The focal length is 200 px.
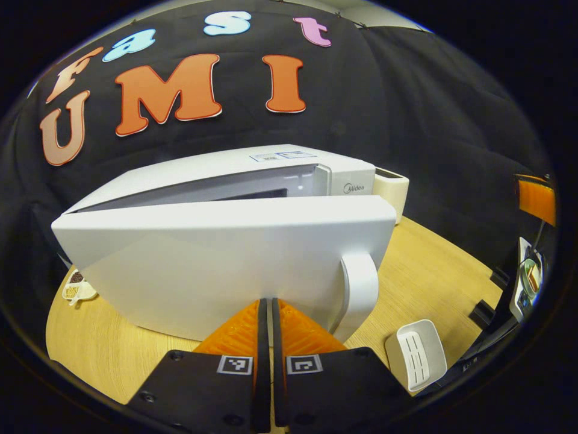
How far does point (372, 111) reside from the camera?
78.7cm

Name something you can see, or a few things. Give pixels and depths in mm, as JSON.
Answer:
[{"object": "table", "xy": [421, 277], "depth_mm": 363}]

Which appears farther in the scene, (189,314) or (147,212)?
(189,314)

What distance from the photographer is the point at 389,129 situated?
2.756ft

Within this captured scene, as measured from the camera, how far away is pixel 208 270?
0.415 ft

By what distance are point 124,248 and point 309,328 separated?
154 millimetres

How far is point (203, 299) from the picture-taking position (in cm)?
14.5

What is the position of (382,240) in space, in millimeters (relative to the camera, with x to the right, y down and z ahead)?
(70, 19, 131)

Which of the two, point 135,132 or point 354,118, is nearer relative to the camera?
point 135,132

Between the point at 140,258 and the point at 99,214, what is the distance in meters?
0.067

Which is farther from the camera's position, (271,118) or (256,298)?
(271,118)

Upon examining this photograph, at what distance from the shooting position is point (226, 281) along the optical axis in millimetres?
134

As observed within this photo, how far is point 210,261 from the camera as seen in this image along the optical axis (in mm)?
123

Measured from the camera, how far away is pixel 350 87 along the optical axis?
2.247 feet

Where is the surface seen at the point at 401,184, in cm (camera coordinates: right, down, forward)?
(32.6, -10.3, 47.7)

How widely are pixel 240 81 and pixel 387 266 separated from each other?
0.794m

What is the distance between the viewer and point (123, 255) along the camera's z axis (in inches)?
4.46

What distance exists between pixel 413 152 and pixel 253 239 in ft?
3.270
